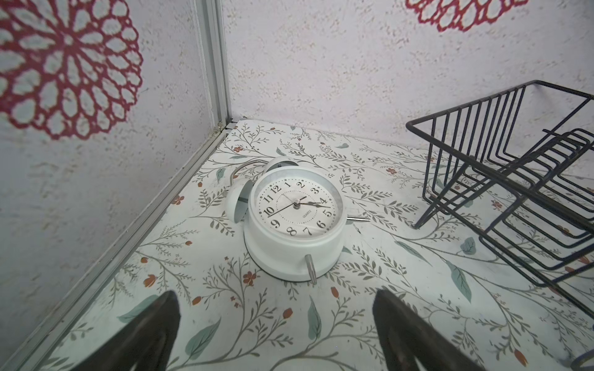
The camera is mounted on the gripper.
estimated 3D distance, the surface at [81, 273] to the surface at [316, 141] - 0.38 metres
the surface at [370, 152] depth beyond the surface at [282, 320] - 0.19 metres
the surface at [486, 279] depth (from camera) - 0.22 metres
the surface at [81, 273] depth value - 0.24 metres
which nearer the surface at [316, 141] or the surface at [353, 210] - the surface at [353, 210]
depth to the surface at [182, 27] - 0.33 metres
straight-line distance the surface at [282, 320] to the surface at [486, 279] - 0.22 metres
